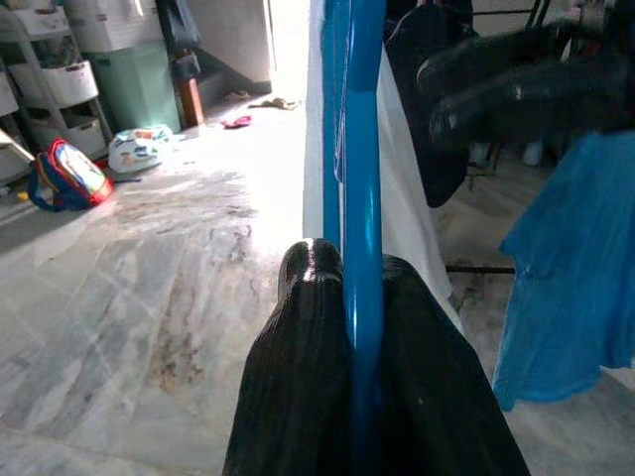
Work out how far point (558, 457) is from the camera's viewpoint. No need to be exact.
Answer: 816 millimeters.
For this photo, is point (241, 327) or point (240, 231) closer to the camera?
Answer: Point (241, 327).
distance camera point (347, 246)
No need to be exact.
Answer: 70 millimeters.
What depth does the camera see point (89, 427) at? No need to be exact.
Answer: 889 millimeters.
